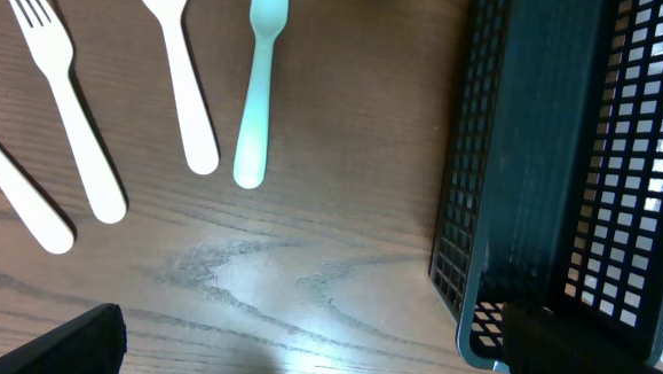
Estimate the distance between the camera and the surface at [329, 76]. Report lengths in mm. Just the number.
269

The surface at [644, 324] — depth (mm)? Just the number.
228

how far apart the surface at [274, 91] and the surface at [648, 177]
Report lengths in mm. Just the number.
250

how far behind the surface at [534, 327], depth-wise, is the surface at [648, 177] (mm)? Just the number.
152

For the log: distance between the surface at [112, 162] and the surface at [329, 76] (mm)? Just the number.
166

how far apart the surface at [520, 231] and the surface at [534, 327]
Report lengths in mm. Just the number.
239

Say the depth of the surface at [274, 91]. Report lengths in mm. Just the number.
266

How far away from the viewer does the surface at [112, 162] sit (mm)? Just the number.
259

